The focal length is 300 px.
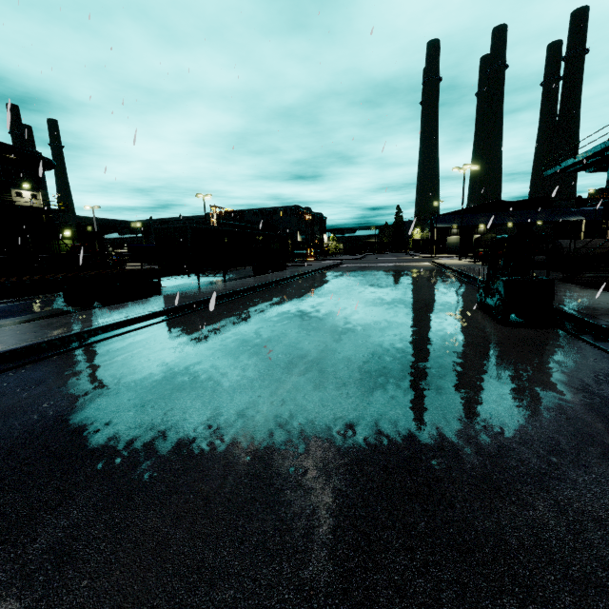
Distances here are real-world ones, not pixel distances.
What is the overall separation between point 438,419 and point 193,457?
2758 millimetres

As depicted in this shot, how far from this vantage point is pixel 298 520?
2.32 metres

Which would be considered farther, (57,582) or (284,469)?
(284,469)

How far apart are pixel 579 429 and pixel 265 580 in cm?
354

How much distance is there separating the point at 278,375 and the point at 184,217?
7439cm

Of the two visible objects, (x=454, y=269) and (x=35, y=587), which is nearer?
(x=35, y=587)

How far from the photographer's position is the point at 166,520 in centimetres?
235

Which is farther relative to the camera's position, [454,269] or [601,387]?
[454,269]

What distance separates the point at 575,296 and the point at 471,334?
5705 mm

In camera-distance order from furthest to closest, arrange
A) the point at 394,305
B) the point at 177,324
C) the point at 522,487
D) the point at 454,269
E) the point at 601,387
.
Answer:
the point at 454,269
the point at 394,305
the point at 177,324
the point at 601,387
the point at 522,487

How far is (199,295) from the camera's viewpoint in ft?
43.5

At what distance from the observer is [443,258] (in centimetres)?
4969

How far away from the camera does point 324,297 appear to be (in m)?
13.2

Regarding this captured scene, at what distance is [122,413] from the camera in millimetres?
3994

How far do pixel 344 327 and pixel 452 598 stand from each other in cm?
628

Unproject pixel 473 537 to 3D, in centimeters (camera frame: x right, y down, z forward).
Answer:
(118, 163, 213)

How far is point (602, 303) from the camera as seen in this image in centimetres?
858

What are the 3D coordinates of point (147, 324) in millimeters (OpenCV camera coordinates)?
(-4546, 594, 8844)

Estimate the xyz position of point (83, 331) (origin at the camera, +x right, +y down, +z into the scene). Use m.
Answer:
(-5.40, 0.66, 7.43)

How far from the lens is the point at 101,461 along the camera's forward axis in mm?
3072

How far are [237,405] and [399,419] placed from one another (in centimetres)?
208

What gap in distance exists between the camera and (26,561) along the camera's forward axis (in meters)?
2.07

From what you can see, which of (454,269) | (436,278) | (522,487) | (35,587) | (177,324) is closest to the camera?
(35,587)
